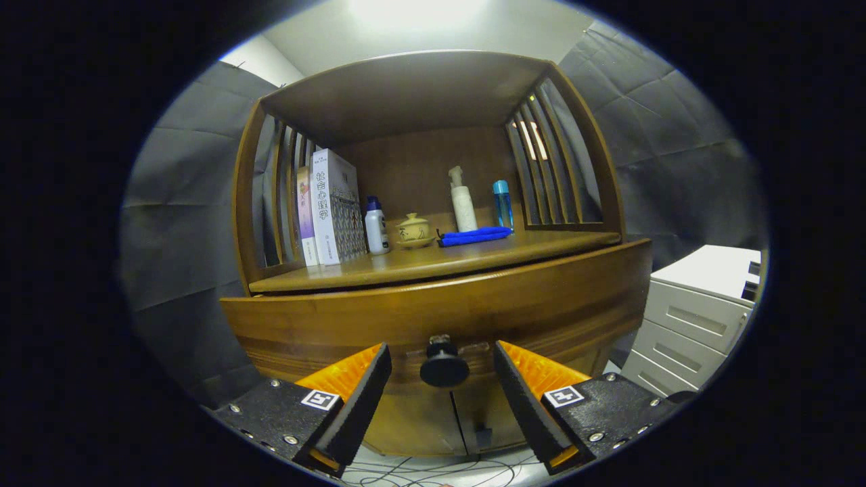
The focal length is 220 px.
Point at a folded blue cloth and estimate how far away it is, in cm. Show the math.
Pixel: (475, 235)
Edges: (440, 240), (512, 231)
Size in the image = √((512 - 440)² + (240 - 231)²) = 73 px
True size ≈ 13.5 cm
Depth = focal length · true size / size in the image = 220 · 13.5 / 73 = 40.7 cm
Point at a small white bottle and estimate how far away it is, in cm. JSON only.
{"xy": [375, 230], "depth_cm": 42.2}
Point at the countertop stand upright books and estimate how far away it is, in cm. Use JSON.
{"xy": [328, 206], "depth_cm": 34.1}
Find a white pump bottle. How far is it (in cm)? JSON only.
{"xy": [463, 202], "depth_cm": 46.5}
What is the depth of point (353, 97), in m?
0.295
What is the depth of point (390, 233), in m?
0.544
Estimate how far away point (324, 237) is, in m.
0.348
